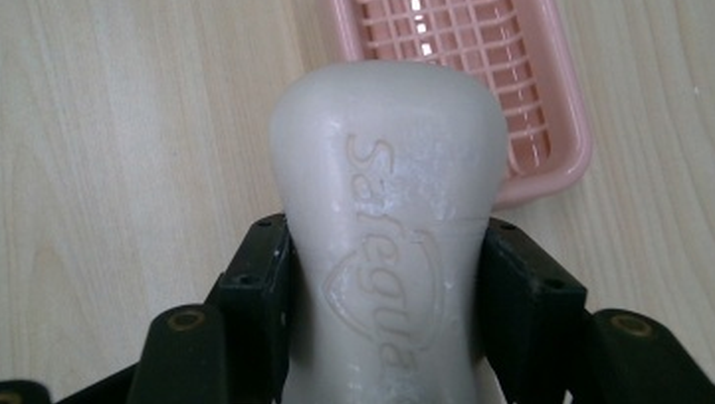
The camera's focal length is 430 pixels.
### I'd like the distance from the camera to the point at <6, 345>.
approximately 0.164 meters

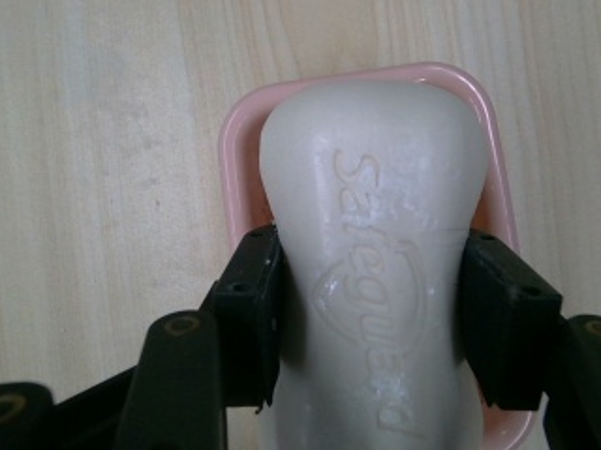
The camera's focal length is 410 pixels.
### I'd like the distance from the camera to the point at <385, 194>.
approximately 0.067 meters

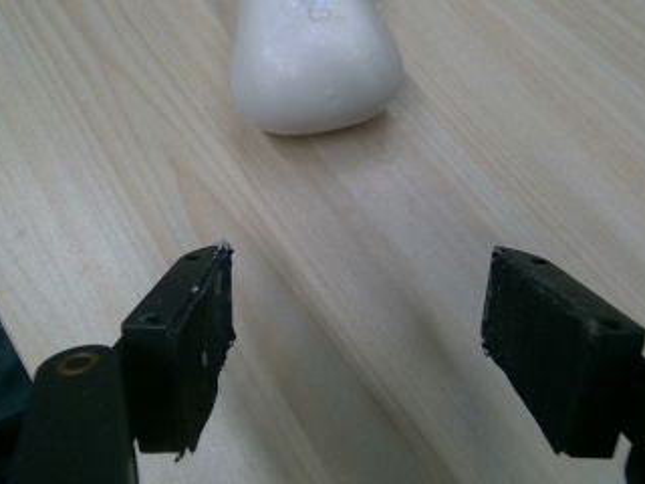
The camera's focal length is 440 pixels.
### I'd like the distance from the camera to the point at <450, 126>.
approximately 0.148 meters

